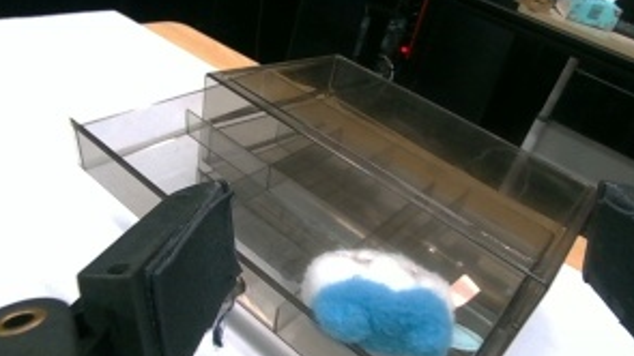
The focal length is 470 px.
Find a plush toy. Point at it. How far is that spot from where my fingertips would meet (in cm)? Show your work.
Where the fingertips would meet: pixel (410, 219), depth ≈ 11.2 cm
Plush toy: pixel (379, 301), depth ≈ 17.0 cm
Forward = object depth - fingertip depth = 17.0 - 11.2 = 5.8 cm
Right of the fingertips ≈ -0.7 cm
Down from the fingertips ≈ 3.3 cm
Straight-line distance = √(forward² + right² + down²) = √(5.8² + (-0.7)² + 3.3²) = 6.7 cm
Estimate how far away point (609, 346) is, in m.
0.34
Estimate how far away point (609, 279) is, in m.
0.09
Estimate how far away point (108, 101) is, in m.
0.42
